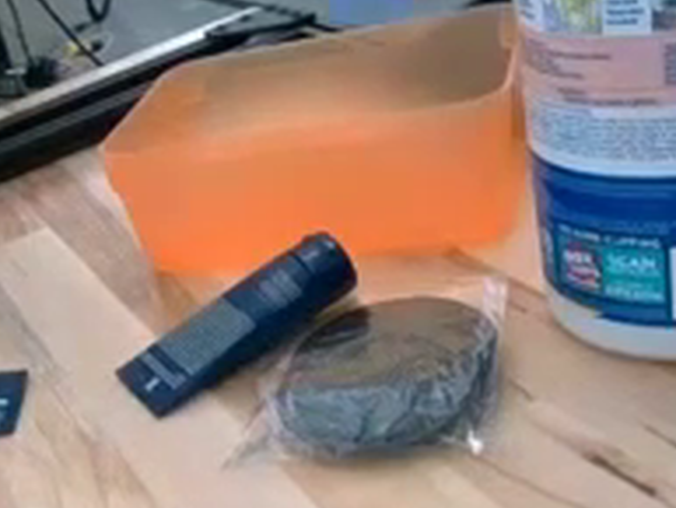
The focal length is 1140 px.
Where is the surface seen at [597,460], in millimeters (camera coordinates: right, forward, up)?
(79, 376, -65)

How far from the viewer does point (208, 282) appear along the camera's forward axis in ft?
1.791

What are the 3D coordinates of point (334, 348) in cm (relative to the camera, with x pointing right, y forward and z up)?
(-0.3, 45.5, -3.7)

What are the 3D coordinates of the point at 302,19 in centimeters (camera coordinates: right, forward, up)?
(-2.9, 84.9, 16.4)

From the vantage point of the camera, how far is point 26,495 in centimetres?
41.2

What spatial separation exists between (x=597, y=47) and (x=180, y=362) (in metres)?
0.192

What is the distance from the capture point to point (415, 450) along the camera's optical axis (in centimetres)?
39.6

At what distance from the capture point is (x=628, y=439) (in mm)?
384

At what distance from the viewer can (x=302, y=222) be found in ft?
1.738

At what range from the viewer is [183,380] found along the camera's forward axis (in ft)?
1.483

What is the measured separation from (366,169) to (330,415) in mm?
139

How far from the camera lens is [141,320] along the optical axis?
1.720 ft

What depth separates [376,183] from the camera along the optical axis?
0.515 metres

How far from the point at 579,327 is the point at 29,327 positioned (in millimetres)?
256

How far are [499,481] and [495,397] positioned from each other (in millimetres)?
46

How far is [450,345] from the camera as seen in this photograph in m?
0.438

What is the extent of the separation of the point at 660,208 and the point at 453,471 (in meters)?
0.103
